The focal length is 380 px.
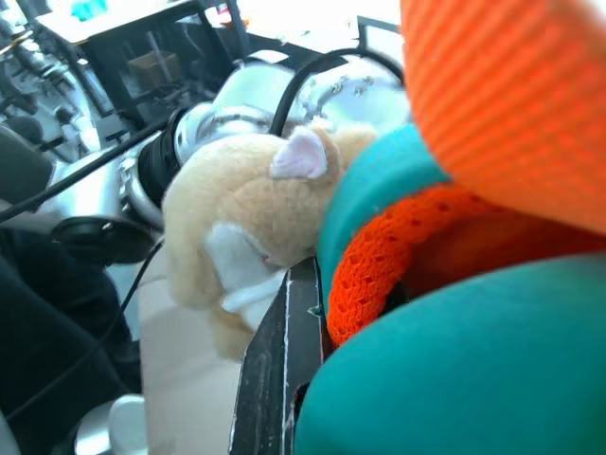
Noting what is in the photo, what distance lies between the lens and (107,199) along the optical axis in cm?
26.1

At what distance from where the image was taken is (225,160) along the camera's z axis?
0.365 feet

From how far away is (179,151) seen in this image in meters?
0.242

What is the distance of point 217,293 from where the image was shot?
0.109 meters

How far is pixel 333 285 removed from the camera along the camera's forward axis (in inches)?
2.49

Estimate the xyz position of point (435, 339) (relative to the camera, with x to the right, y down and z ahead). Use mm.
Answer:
(18, 15, 49)

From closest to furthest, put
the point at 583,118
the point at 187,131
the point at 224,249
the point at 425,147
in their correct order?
1. the point at 583,118
2. the point at 425,147
3. the point at 224,249
4. the point at 187,131

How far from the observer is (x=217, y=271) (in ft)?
0.352

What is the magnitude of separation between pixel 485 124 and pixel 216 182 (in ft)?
0.263

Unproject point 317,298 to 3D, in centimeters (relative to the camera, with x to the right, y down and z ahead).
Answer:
(0.4, 1.3, 7.0)

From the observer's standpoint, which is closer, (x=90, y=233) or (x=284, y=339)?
(x=284, y=339)

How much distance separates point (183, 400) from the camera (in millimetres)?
294

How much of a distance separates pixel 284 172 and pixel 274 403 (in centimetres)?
6.5

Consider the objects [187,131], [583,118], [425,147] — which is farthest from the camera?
[187,131]

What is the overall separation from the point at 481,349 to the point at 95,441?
17.02 inches

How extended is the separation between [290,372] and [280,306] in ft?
0.042

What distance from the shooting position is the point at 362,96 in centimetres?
17.9

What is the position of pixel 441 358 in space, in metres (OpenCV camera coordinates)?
(0.019, 0.017, 0.048)

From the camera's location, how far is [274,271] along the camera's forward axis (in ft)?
0.328

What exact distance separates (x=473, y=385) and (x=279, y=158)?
77 millimetres

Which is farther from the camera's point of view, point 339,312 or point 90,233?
point 90,233

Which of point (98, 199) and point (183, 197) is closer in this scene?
point (183, 197)
